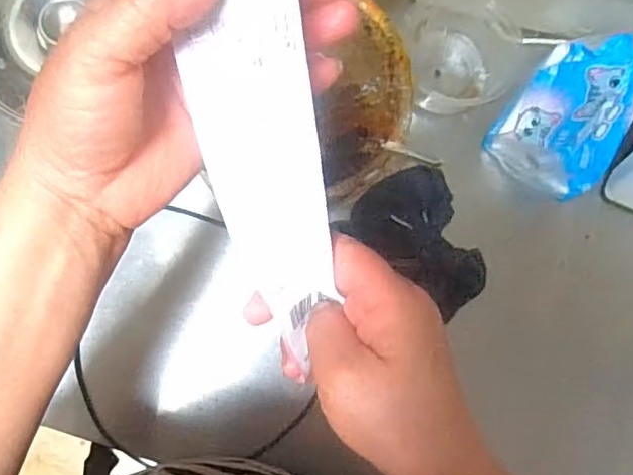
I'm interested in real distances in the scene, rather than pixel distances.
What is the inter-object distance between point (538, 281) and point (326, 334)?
1.377 feet

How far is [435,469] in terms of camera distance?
0.761 ft

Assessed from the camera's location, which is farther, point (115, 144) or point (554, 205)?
point (554, 205)

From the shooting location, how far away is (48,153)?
0.21 m

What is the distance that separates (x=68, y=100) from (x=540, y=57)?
510 mm

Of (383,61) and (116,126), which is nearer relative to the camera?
(116,126)

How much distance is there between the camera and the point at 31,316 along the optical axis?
0.23 metres

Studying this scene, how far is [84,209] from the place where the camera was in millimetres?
227

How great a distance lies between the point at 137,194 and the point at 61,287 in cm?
5.1

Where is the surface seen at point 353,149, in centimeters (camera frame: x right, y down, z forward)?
(2.5, -6.6, 48.1)

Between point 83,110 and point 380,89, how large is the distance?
0.30 meters

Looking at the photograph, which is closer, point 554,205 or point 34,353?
point 34,353

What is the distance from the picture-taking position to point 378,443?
234mm

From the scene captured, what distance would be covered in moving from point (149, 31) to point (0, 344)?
0.458 feet

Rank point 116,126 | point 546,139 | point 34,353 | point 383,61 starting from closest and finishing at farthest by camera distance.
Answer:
point 116,126 < point 34,353 < point 383,61 < point 546,139

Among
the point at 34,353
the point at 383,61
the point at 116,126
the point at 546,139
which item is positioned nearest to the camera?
the point at 116,126

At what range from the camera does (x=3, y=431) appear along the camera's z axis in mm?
243

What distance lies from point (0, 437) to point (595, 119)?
19.66 inches

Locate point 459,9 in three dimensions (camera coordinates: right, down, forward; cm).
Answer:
(11.8, -19.4, 56.7)

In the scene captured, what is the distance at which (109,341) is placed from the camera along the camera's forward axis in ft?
1.59

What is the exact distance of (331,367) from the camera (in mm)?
239

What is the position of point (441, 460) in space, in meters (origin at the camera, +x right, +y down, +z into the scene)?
(0.048, 0.088, 0.231)

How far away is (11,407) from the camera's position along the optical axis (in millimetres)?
239
